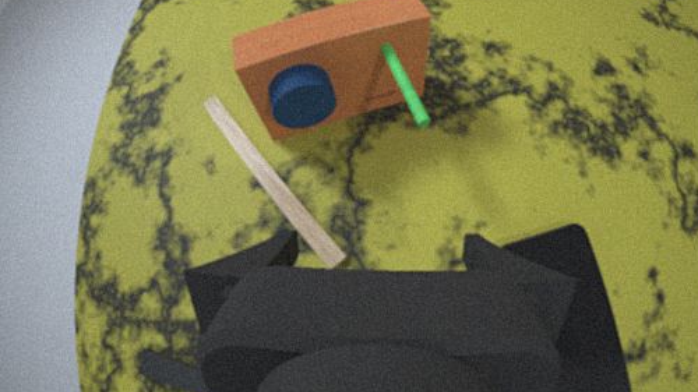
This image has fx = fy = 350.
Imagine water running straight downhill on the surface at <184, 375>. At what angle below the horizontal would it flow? 0°
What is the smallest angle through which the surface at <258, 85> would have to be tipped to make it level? 90°
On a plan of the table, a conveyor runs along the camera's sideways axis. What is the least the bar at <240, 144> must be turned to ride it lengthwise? 50°
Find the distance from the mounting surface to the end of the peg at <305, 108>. 19 mm
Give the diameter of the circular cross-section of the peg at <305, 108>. 42 mm
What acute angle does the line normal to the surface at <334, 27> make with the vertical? 0°
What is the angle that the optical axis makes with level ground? 67°
